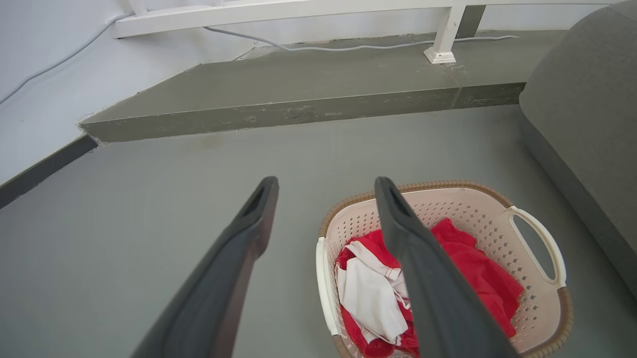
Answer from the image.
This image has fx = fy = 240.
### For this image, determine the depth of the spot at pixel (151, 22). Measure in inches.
Roughly 22.5 inches

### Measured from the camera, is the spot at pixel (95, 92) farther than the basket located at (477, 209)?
Yes

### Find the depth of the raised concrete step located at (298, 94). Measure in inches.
Roughly 25.5 inches

